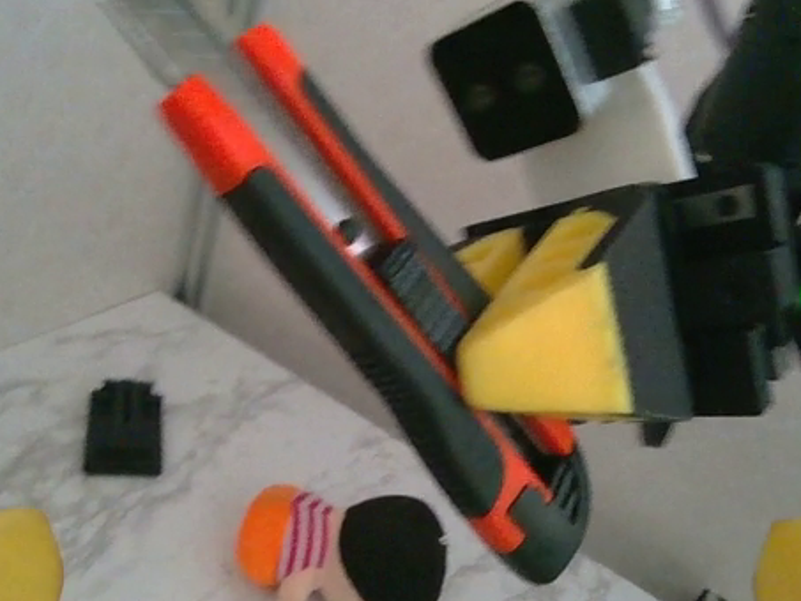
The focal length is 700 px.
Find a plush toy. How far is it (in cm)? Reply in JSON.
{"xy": [373, 555], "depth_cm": 54.1}
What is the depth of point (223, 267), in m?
0.916
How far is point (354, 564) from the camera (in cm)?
54.3
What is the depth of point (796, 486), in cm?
67.1
